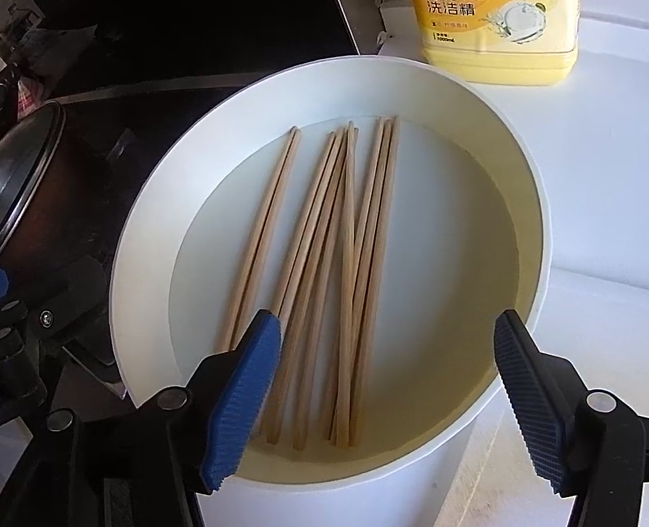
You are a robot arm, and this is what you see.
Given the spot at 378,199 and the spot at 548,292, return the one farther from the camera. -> spot at 378,199
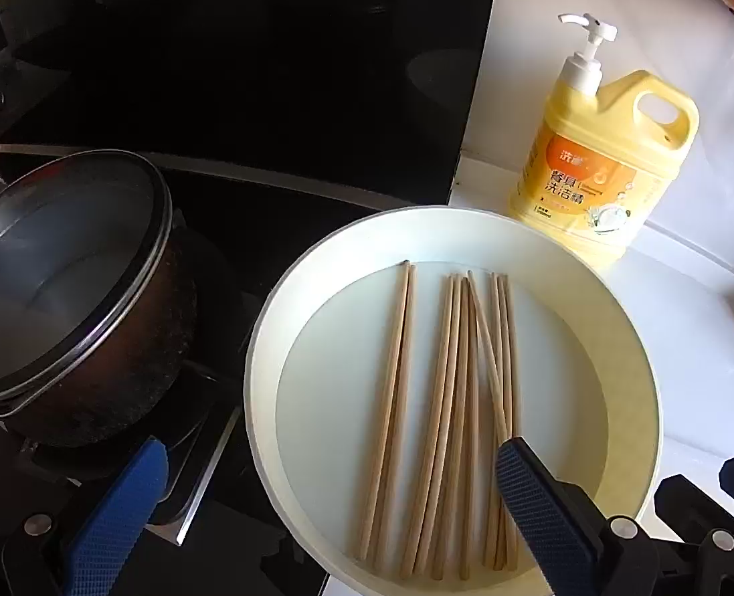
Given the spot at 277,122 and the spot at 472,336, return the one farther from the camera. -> spot at 277,122
